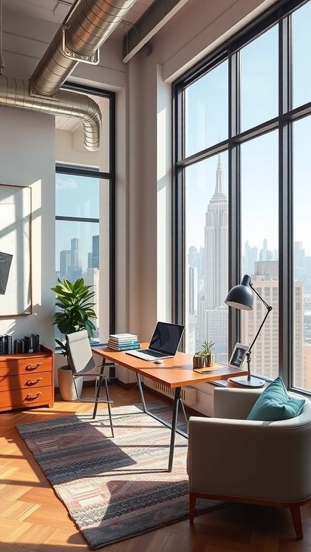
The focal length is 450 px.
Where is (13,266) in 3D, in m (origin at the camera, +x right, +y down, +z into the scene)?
(-1.58, -0.11, 5.01)

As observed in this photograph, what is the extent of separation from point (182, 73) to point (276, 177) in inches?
79.9

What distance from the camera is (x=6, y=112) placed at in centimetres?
494

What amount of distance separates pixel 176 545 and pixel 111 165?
4.59m

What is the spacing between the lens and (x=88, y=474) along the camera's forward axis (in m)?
3.21

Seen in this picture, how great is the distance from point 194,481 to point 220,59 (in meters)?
3.83

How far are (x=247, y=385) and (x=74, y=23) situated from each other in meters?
3.07

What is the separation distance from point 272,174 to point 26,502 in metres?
3.04

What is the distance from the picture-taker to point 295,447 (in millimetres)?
2414

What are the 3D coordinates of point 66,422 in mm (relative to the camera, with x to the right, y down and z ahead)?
(-848, 1404, 4281)

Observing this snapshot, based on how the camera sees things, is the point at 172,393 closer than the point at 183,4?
No

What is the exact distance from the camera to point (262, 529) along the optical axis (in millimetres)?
2551

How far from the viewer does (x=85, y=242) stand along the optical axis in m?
6.02

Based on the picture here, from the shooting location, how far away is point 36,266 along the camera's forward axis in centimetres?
516

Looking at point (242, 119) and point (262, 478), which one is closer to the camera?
point (262, 478)

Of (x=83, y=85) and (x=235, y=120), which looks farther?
(x=83, y=85)

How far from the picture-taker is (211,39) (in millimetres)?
4285

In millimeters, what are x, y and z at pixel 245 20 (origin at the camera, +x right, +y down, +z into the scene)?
(778, -2212, 3881)

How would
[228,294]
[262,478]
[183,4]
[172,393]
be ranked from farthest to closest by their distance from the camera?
1. [172,393]
2. [183,4]
3. [228,294]
4. [262,478]

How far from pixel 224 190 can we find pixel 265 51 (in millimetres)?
1239

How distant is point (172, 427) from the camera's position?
3275 millimetres

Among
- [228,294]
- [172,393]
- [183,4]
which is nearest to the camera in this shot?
[228,294]

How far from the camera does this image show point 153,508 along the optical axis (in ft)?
9.05
